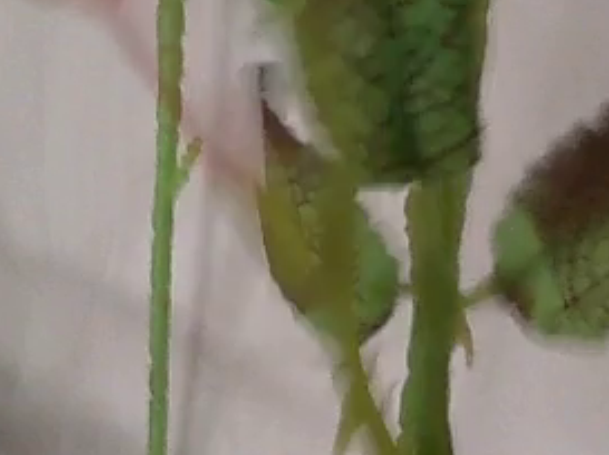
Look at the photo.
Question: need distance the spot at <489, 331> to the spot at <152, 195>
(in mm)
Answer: roughly 104 mm

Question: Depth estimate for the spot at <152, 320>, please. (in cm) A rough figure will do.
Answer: roughly 25 cm

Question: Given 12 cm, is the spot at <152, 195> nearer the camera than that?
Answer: no

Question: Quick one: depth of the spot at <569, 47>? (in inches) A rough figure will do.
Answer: roughly 7 in

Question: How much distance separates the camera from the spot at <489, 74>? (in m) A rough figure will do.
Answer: roughly 0.18 m

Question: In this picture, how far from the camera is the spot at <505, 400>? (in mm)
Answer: roughly 187 mm

